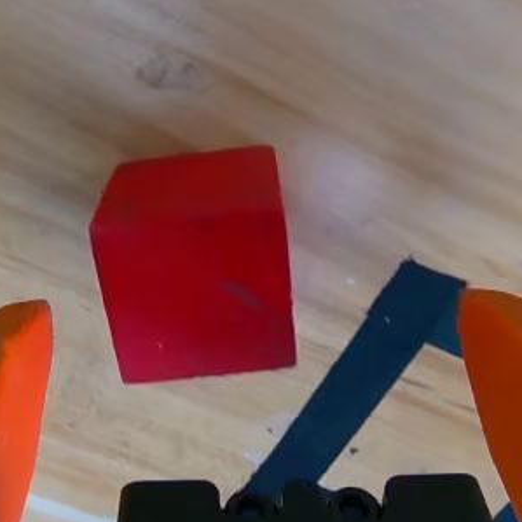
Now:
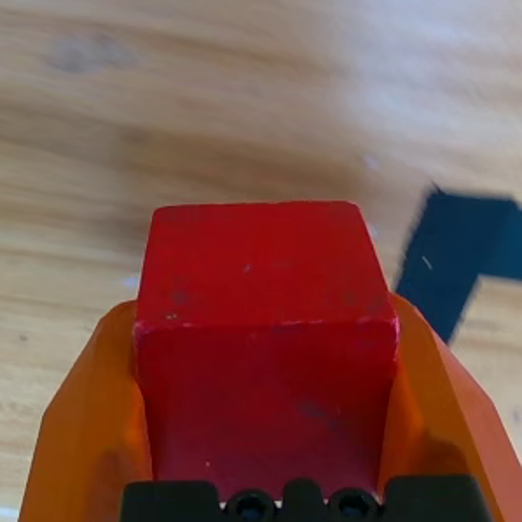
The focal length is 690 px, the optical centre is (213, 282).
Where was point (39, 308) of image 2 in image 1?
[50, 278]
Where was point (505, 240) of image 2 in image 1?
[452, 315]
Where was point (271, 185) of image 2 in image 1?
hidden
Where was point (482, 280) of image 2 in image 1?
[426, 347]
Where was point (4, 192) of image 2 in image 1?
[57, 169]
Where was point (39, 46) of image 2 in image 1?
[133, 57]
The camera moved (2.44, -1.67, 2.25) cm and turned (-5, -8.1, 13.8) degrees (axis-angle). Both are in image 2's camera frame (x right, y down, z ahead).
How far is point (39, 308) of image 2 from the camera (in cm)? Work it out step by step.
Match in image 1: (50, 278)
Lens distortion: small
With the camera's turn undone = (50, 278) rotated by (5, 8.1, -13.8) degrees = (146, 246)
Parallax in x = 146 - 39 = 107 px
Pixels from centre = 146 - 213 = -67 px
Depth = (focal length * move right - pixels from centre * move ahead) / parallax = (690 * 2.44 - (-67) * 2.25) / 107 = (1683.6 - (-150.75)) / 107 = 1834.35 / 107 = 17.1 cm
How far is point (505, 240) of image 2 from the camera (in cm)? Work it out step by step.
Match in image 1: (452, 315)
Lens distortion: small
With the camera's turn undone = (452, 315) rotated by (5, 8.1, -13.8) degrees = (561, 181)
Parallax in y = 181 - 240 = -59 px
Pixels from centre = 181 - 282 = -101 px
Depth = (focal length * move down - pixels from centre * move ahead) / parallax = (690 * (-1.67) - (-101) * 2.25) / (-59) = (-1152.3 - (-227.25)) / (-59) = -925.05 / (-59) = 15.7 cm
